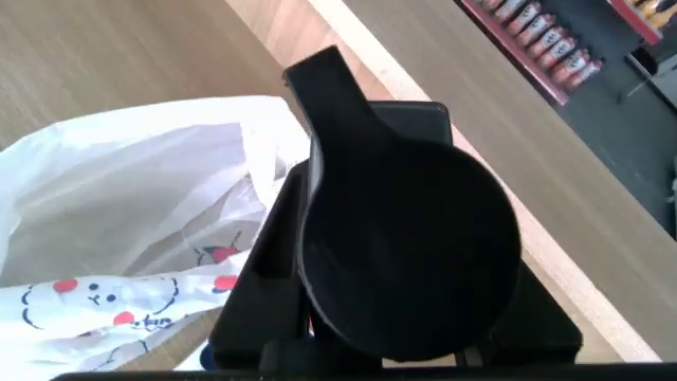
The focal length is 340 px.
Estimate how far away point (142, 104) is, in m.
0.449
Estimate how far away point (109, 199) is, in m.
0.354
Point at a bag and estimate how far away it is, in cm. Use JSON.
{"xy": [142, 185], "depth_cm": 37.4}
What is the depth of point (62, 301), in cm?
25.0
